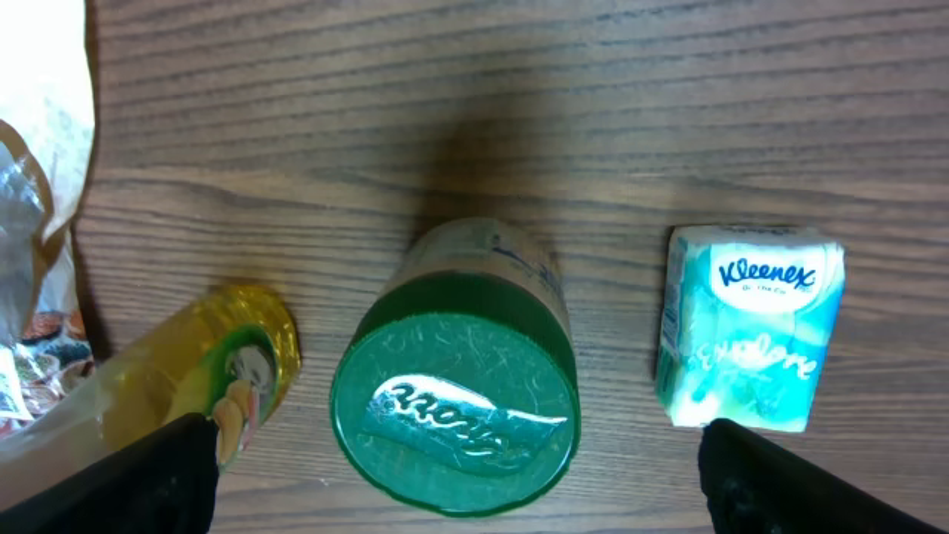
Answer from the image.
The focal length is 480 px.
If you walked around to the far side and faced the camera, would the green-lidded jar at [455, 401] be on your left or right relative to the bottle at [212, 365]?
left

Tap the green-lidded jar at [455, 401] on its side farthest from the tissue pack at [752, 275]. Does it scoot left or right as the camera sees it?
right

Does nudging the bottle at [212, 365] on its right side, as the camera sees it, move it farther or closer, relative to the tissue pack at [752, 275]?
farther

